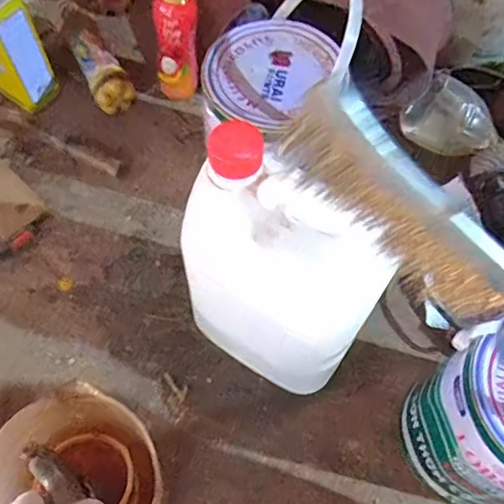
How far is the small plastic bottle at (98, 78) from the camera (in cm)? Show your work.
Edges: (80, 31), (124, 111)
True span ≈ 13.8 cm
Span in pixels = √((124 − 80)² + (111 − 31)²) = 91 px
Focal length ≈ 520 px
Depth = focal length × true span ÷ span in pixels = 520 × 13.8 ÷ 91 = 78.9 cm
